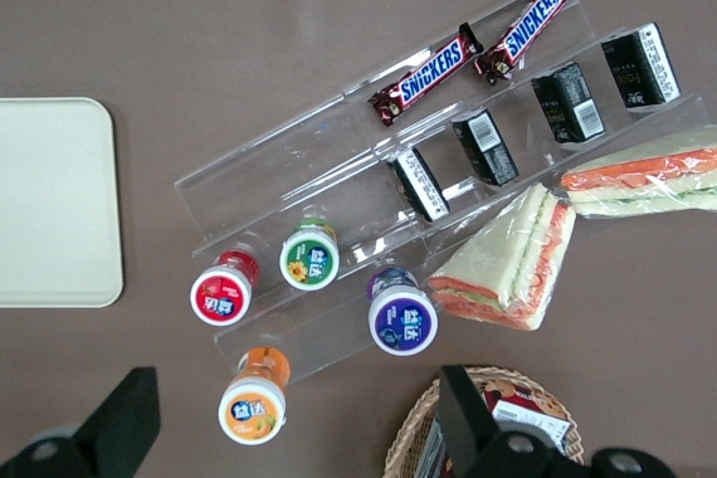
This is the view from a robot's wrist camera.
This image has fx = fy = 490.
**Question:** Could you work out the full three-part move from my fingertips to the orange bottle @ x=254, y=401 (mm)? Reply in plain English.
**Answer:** Your fingertips get to the orange bottle @ x=254, y=401 if you move the hand 57 millimeters to the left, 141 millimeters down and 229 millimeters forward.

